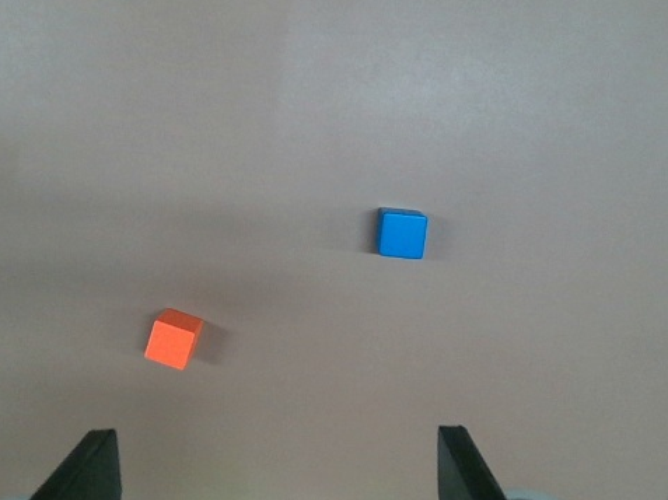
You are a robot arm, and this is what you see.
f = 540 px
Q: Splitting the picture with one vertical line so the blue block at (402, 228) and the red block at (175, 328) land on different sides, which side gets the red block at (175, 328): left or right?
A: left
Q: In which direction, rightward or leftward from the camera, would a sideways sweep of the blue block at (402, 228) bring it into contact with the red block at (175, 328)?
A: leftward
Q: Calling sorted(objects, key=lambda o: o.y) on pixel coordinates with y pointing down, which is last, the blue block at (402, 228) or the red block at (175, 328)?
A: the red block
